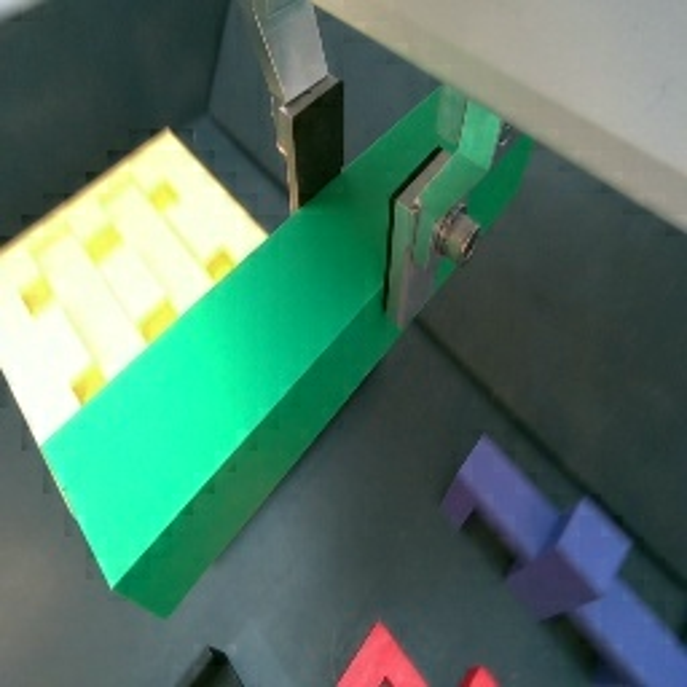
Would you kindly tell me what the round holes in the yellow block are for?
Sorry, its recesses look square, not round; their purpose is unclear.
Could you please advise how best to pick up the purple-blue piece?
Please grip it across its narrow bar.
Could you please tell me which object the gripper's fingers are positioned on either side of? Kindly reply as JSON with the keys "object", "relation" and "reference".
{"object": "green block", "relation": "between", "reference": "gripper fingers"}
Depth reading at the bar seen at (216, 366)? Tell me briefly.
About 127 mm from the camera.
